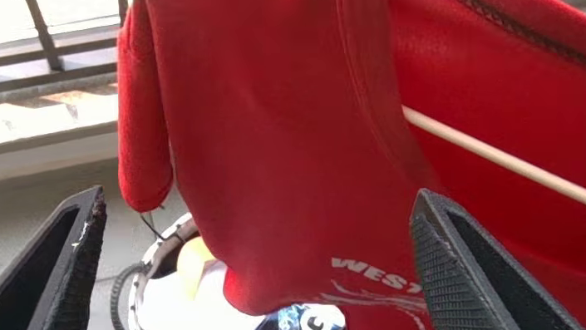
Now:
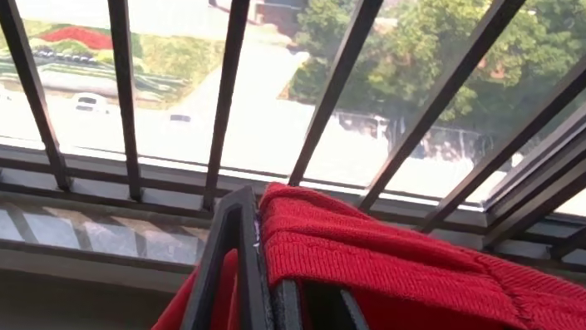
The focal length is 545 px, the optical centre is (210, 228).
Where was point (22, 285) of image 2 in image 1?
out of view
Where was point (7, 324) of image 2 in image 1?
out of view
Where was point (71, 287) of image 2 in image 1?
out of view
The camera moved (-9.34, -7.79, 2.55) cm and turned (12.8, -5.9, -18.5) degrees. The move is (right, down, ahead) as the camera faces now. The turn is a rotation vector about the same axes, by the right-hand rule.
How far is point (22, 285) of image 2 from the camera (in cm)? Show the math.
Same point in image 1: out of view, so can't triangulate
Depth by eye ~ 122.6 cm
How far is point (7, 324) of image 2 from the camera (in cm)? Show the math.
Same point in image 1: out of view, so can't triangulate
Depth by eye ~ 119.5 cm
